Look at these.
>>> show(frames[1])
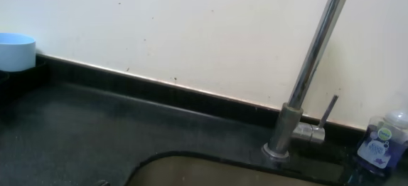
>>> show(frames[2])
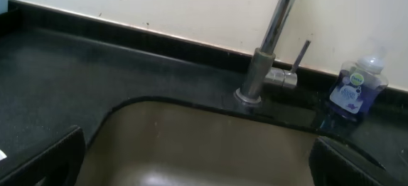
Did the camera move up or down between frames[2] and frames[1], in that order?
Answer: up
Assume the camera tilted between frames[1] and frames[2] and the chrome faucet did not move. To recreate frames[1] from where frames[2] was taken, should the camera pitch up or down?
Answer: up
